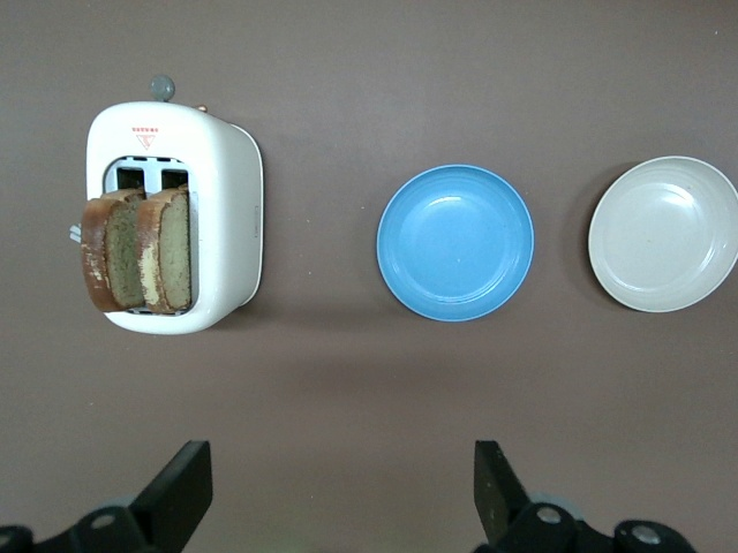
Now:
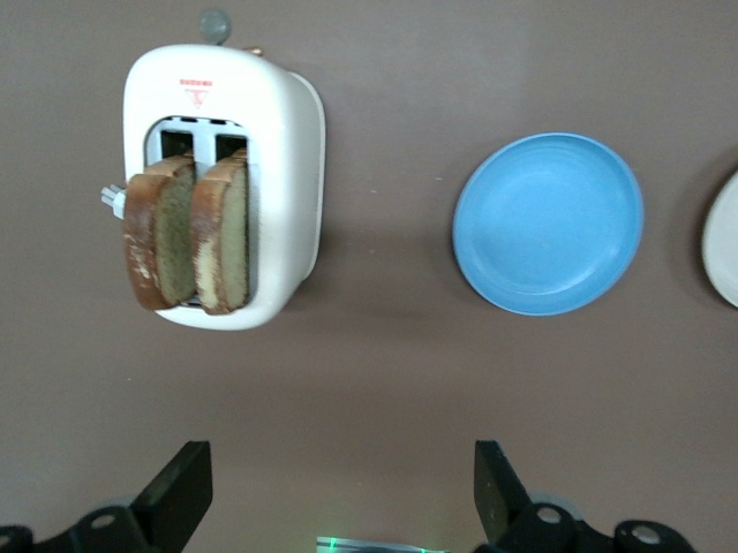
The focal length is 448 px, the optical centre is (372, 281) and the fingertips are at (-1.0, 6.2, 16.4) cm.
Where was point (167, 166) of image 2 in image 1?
[120, 193]
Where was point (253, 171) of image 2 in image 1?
[192, 197]
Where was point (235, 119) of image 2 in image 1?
[177, 157]
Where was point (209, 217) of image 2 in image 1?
[150, 227]
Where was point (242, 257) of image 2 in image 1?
[185, 268]
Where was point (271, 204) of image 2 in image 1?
[207, 223]
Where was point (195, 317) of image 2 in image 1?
[145, 323]
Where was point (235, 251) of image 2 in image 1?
[177, 261]
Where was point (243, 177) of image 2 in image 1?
[184, 202]
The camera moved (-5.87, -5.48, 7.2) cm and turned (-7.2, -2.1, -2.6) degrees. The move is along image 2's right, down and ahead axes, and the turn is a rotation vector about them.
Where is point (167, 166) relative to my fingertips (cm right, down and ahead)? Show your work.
Same point in image 1: (120, 193)
Lens distortion: small
With the camera's turn undone = (120, 193) rotated by (7.2, 2.1, 2.6) degrees = (138, 124)
Disparity in y = 124 − 166 = -42 px
Pixels from centre = 124 − 281 = -157 px
Depth = (focal length × move down − pixels from centre × move ahead) ÷ disparity = (448 × (-5.48) − (-157) × 7.2) ÷ (-42) = (-2455.04 − (-1130.4)) ÷ (-42) = -1324.64 ÷ (-42) = 31.5 cm
Right of the camera = (x − centre x) × depth ÷ focal length = (167 − 372) × 31.5 ÷ 448 = -14.4 cm
Down from the camera = (y − centre y) × depth ÷ focal length = (166 − 281) × 31.5 ÷ 448 = -8.1 cm
From the fingertips = (right, down, depth) − fingertips = (-14.4, -8.1, 31.5) − (-1.0, 6.2, 16.4) = (-13.4, -14.3, 15.1) cm
Between the fingers? no
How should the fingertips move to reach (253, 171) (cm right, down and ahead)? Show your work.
Same point in image 1: (192, 197)
Lens distortion: small
With the camera's turn undone = (192, 197) rotated by (7.2, 2.1, 2.6) degrees = (211, 131)
Disparity in x = 211 − 253 = -42 px
Pixels from centre = 211 − 372 = -161 px
Depth = (focal length × move right − pixels from centre × move ahead) ÷ disparity = (448 × (-5.87) − (-161) × 7.2) ÷ (-42) = (-2629.76 − (-1159.2)) ÷ (-42) = -1470.56 ÷ (-42) = 35.0 cm
Right of the camera = (x − centre x) × depth ÷ focal length = (253 − 372) × 35.0 ÷ 448 = -9.3 cm
Down from the camera = (y − centre y) × depth ÷ focal length = (171 − 281) × 35.0 ÷ 448 = -8.6 cm
From the fingertips = (right, down, depth) − fingertips = (-9.3, -8.6, 35.0) − (-1.0, 6.2, 16.4) = (-8.3, -14.8, 18.6) cm
Between the fingers? no
